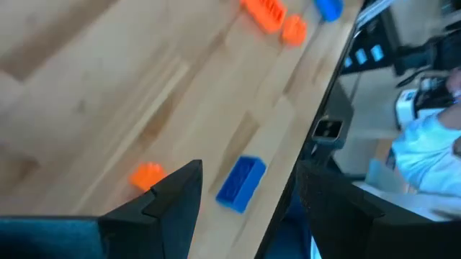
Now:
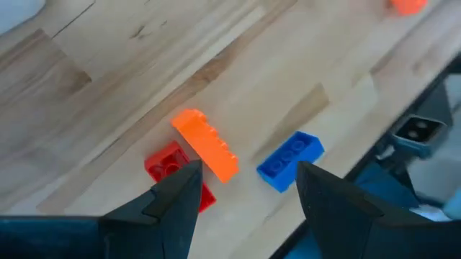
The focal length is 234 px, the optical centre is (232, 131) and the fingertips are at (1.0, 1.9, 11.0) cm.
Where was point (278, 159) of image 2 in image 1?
[232, 185]
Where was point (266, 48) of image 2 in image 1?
[198, 95]
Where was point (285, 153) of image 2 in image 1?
[236, 178]
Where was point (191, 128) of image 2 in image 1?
[149, 180]
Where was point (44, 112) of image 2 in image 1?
out of view
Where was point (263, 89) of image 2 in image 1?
[203, 129]
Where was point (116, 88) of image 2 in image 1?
[68, 164]
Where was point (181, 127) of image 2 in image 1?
[140, 182]
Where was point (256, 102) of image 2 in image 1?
[201, 141]
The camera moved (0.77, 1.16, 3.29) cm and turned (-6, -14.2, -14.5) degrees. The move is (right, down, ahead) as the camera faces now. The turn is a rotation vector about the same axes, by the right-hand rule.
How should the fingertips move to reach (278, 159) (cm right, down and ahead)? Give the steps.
In image 1: (232, 185)
Lens distortion: small
Corrected for the turn = (232, 185) rotated by (6, 14.2, 14.5) degrees = (279, 166)
Disparity in y = 166 - 159 = 7 px, too small to triangulate
Depth by eye ~ 24.3 cm
Right of the camera = (x - centre x) * depth / focal length = (278 - 232) * 24.3 / 234 = 4.8 cm
Down from the camera = (y - centre y) * depth / focal length = (159 - 131) * 24.3 / 234 = 2.9 cm
From the fingertips = (right, down, depth) - fingertips = (4.8, 2.9, 24.3) - (1.0, 1.9, 11.0) = (3.8, 1.0, 13.3) cm
Between the fingers? no
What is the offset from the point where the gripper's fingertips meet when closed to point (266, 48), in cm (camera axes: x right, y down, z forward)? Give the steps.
In image 1: (198, 95)
Lens distortion: small
Corrected for the turn = (198, 95) rotated by (6, 14.2, 14.5) degrees = (269, 69)
Disparity in y = 69 - 48 = 21 px
Pixels from centre = 69 - 131 = -62 px
Depth = (focal length * move down - pixels from centre * move ahead) / disparity = (234 * 1.16 - (-62) * 3.29) / 21 = (271.44 - (-203.98)) / 21 = 475.42 / 21 = 22.6 cm
Right of the camera = (x - centre x) * depth / focal length = (266 - 232) * 22.6 / 234 = 3.3 cm
Down from the camera = (y - centre y) * depth / focal length = (48 - 131) * 22.6 / 234 = -8.0 cm
From the fingertips = (right, down, depth) - fingertips = (3.3, -8.0, 22.6) - (1.0, 1.9, 11.0) = (2.3, -9.9, 11.6) cm
Between the fingers? no
